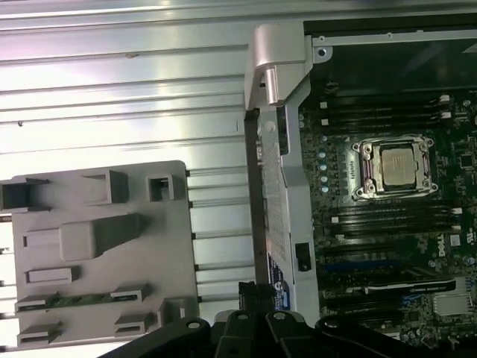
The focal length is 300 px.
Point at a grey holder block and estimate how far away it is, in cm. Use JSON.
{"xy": [85, 240], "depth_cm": 22.5}
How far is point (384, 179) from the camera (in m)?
0.353
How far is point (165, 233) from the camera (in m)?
0.365
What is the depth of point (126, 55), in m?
0.378
